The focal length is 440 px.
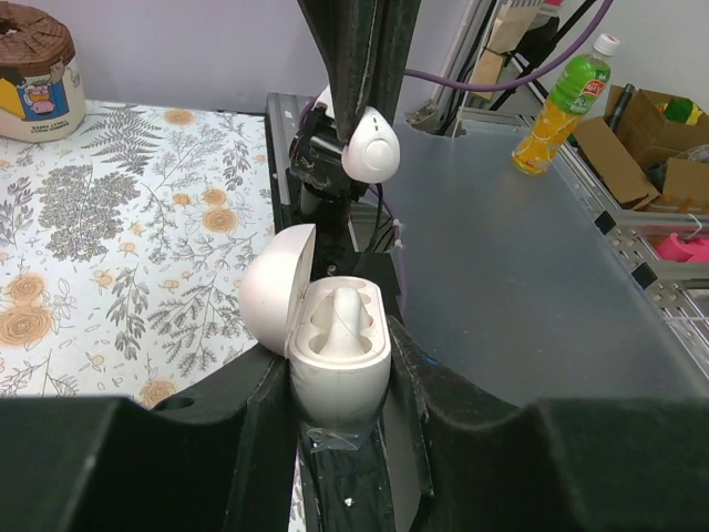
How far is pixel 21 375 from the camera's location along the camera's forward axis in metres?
0.357

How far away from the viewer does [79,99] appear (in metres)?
0.538

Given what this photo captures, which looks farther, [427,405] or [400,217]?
[400,217]

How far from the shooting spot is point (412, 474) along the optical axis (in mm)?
67

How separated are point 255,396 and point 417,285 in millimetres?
456

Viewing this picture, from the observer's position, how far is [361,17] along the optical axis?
0.119 m

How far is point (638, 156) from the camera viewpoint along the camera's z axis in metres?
1.759

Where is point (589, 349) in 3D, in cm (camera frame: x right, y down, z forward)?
(29.4, 9.6, 51.8)

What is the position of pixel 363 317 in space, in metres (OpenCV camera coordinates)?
(0.005, 0.012, 0.109)

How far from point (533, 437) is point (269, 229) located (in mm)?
506

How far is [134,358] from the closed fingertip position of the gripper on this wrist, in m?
0.310

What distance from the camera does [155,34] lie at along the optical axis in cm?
59.9

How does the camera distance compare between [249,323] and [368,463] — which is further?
[368,463]

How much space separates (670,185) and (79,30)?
1.832 meters

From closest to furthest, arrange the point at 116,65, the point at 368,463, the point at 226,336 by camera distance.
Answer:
the point at 368,463 → the point at 226,336 → the point at 116,65

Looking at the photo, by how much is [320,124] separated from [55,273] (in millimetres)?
299

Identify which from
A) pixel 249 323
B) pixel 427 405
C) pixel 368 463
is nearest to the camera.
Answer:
pixel 427 405

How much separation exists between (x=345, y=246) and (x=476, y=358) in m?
0.198

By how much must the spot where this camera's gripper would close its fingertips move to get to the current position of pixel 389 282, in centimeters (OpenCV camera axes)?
(5.3, -0.4, 36.4)

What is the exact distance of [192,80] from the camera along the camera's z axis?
66.0 centimetres

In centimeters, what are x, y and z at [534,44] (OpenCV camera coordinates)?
(71.5, -85.2, 162.8)

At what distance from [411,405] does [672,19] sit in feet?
7.898

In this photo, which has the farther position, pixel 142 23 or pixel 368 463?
pixel 142 23

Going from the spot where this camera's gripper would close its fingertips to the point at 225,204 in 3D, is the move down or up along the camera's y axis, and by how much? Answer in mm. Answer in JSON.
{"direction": "up", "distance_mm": 99}

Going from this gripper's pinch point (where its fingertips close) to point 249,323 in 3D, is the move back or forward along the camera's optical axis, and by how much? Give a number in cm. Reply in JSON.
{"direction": "back", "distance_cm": 5.3}

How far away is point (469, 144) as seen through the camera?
2.492 ft

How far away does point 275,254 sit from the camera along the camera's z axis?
101mm
